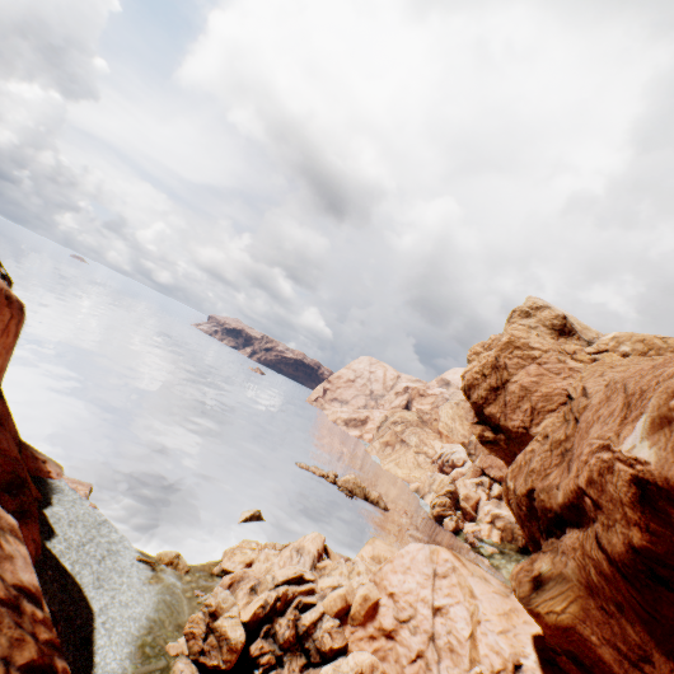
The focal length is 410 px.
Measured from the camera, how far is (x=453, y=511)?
79418 mm

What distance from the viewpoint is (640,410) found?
1483 centimetres

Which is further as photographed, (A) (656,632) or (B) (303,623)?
(B) (303,623)

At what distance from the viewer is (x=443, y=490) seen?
82.1 meters

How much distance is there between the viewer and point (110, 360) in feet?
250

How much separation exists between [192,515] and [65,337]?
56.3 m

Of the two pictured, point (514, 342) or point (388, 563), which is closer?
point (388, 563)

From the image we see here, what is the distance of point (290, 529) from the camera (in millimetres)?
45809

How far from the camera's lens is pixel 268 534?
4220 cm

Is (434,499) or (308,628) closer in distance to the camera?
(308,628)

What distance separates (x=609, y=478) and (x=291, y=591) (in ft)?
65.9

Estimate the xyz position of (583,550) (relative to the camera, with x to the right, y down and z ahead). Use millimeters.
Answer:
(9347, 8052, 16216)

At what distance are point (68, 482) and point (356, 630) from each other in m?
25.0

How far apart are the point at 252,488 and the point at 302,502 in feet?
24.9

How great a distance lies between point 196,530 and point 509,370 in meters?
40.5

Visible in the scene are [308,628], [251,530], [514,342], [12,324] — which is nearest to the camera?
[12,324]

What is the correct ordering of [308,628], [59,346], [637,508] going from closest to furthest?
[637,508]
[308,628]
[59,346]

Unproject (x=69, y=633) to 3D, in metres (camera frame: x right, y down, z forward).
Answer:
(-12.47, 13.73, 19.63)

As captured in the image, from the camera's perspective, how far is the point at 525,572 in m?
19.0

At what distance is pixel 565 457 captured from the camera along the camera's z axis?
20614mm

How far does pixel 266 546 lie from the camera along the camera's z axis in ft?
109

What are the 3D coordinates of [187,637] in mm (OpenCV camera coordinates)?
(-8062, 16071, 22817)

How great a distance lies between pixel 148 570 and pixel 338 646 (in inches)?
523
